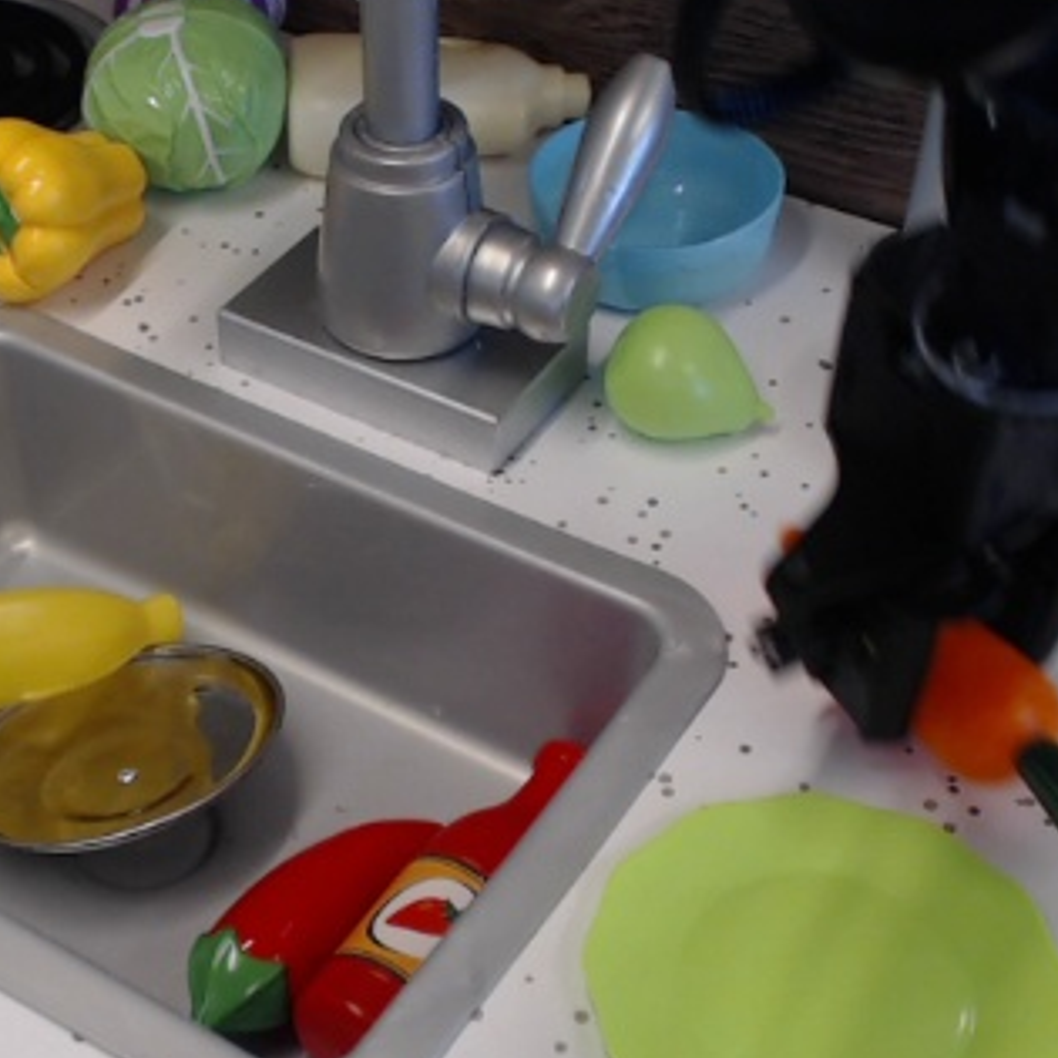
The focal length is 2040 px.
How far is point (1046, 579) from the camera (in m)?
0.452
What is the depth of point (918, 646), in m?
0.427
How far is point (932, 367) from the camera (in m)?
0.385
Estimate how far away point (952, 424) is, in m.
0.397
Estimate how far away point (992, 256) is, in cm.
36.7
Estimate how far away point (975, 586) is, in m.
0.479
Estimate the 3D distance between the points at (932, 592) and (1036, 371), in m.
0.072
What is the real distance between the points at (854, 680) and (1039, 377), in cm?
10.2
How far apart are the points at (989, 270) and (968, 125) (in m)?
0.026
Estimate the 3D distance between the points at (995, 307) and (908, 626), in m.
0.074
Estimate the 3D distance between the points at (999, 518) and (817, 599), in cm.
4.1
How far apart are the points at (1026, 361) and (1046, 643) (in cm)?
11.1
